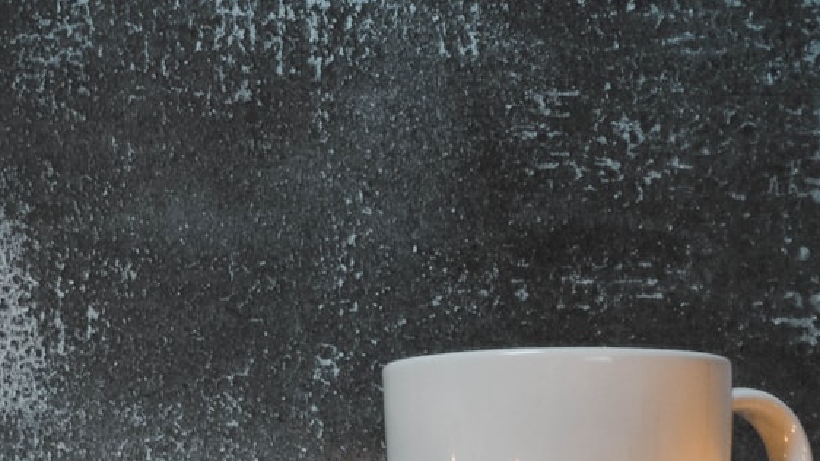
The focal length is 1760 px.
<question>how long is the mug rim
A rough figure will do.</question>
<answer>I'd put the mug rim at 3 in.</answer>
